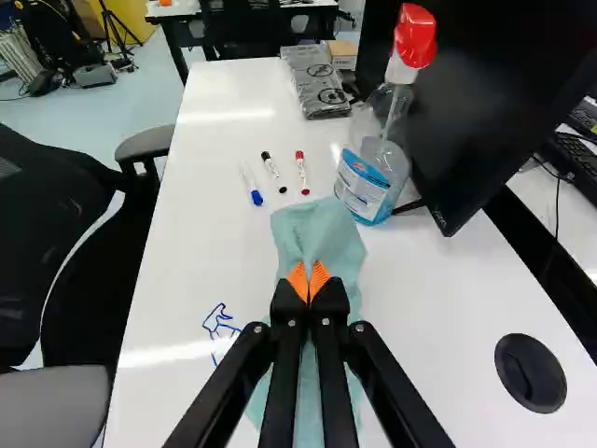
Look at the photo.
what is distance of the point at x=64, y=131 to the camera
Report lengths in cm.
183.5cm
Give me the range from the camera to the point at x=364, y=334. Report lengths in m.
0.118m
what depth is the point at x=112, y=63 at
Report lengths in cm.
253.3cm
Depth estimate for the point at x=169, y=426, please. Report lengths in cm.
23.6cm
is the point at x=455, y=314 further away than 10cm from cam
Yes
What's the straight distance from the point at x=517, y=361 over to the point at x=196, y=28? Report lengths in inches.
70.2in
